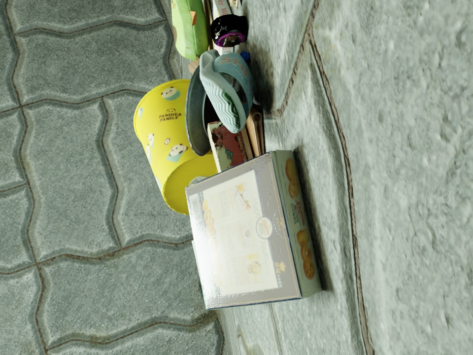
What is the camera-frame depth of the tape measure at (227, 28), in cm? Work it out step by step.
Edges: (210, 30), (248, 30)
Physical span across the view: about 6.2 cm
Span in pixels = 248 - 210 = 38 px
Focal length: about 450 px
Distance from the camera = focal length * physical span / span in pixels = 450 * 6.2 / 38 = 73.4 cm
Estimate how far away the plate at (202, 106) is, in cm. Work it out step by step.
Edges: (198, 67), (198, 155)
Physical span across the view: about 16.9 cm
Span in pixels = 155 - 67 = 88 px
Distance from the camera = focal length * physical span / span in pixels = 450 * 16.9 / 88 = 86.4 cm
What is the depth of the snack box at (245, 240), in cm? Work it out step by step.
Edges: (242, 163), (271, 302)
Physical span across the view: about 19.0 cm
Span in pixels = sqrt((271 - 242)^2 + (302 - 163)^2) = 142 px
Distance from the camera = focal length * physical span / span in pixels = 450 * 19.0 / 142 = 60.2 cm
